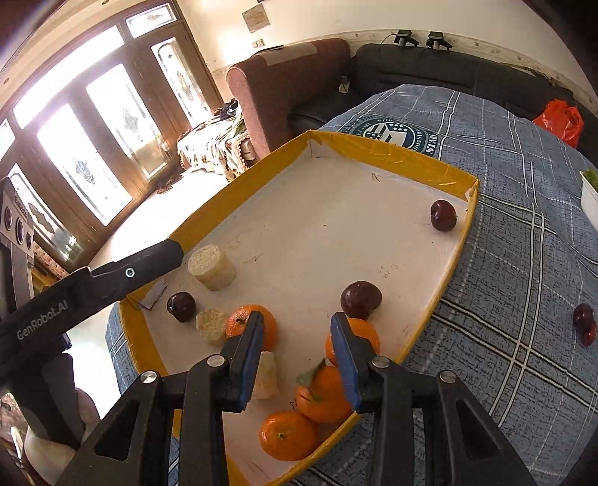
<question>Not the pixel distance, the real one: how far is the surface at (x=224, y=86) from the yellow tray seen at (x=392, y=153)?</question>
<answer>Looks like 329.5 centimeters.</answer>
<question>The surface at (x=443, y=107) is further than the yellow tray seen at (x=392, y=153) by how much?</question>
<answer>The surface at (x=443, y=107) sits 10.4 centimeters further back.</answer>
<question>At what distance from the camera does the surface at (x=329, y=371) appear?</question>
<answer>Approximately 11.8 centimeters.</answer>
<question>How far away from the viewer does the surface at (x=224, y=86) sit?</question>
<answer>I'd say 238.5 centimeters.</answer>
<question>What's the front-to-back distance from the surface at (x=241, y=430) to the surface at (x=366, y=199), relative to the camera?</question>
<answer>About 10.3 centimeters further away.</answer>
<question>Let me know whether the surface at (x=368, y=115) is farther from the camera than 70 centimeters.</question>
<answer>No.</answer>
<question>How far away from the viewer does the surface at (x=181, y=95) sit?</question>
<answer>The surface at (x=181, y=95) sits about 216.9 centimeters away.</answer>
